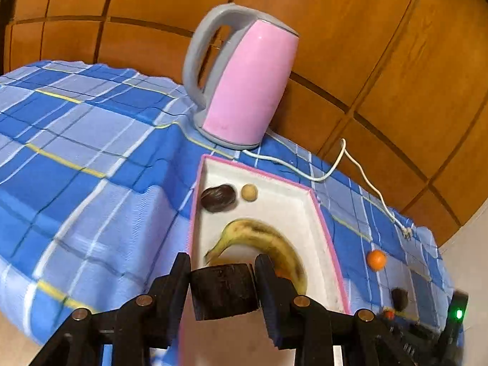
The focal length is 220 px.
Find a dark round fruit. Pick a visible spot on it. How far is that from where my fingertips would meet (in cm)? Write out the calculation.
Where the fingertips would meet: at (221, 258), depth ~ 13.1 cm
Dark round fruit: at (218, 198), depth ~ 24.3 cm
Forward = object depth - fingertip depth = 24.3 - 13.1 = 11.2 cm
Right of the fingertips ~ -0.3 cm
Down from the fingertips ~ -3.8 cm
Straight-line distance = sqrt(forward**2 + right**2 + down**2) = sqrt(11.2**2 + (-0.3)**2 + (-3.8)**2) = 11.8 cm
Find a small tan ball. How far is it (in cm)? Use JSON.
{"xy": [248, 192], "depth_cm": 29.6}
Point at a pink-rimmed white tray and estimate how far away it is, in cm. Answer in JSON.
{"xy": [291, 202], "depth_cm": 34.3}
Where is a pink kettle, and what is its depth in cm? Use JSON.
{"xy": [245, 88], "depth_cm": 31.1}
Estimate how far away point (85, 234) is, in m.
0.187
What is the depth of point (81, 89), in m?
0.381
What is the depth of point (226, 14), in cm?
22.1
